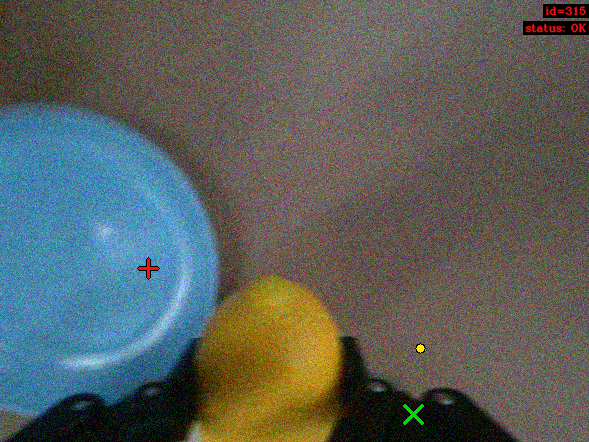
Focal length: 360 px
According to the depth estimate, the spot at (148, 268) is 235 mm from the camera.
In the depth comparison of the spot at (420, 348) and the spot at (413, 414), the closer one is the spot at (413, 414).
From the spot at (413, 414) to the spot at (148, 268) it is 188 mm.
